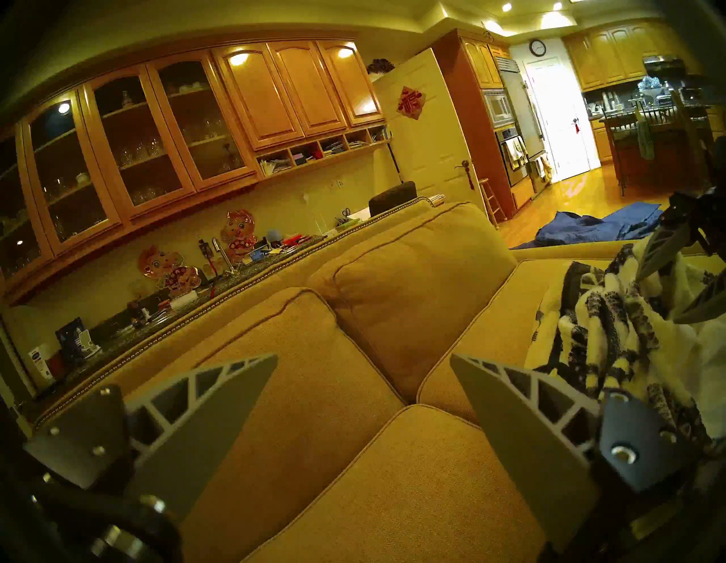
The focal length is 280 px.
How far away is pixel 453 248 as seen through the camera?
0.712 m

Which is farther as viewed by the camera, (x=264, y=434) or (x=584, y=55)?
(x=584, y=55)

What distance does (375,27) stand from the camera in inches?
86.82

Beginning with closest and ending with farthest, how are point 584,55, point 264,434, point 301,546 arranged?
point 301,546 < point 264,434 < point 584,55

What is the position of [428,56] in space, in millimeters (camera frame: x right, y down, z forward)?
(598, -2042, 2220)

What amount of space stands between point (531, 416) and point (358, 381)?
1.491 ft

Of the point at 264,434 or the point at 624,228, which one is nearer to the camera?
the point at 264,434

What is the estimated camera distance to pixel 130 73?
1.228m

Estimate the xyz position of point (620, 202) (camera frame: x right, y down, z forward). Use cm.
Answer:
(269.1, -83.0, 241.9)

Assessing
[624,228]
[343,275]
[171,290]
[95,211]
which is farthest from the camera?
[624,228]

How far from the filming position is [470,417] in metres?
0.411

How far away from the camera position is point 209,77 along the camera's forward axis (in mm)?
1528

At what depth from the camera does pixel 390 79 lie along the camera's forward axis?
8.288 feet

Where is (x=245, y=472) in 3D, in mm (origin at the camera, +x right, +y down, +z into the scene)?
(-165, 269, 354)

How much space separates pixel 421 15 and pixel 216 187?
2908 millimetres

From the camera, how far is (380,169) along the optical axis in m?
2.757

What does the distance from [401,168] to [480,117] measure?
1.210 metres

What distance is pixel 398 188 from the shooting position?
1.661 m

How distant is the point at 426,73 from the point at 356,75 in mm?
656

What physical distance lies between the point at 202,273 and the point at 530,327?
1.923 metres

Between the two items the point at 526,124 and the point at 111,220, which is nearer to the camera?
the point at 111,220

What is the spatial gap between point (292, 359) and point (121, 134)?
1.807 metres

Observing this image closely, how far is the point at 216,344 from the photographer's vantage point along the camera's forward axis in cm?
45.4
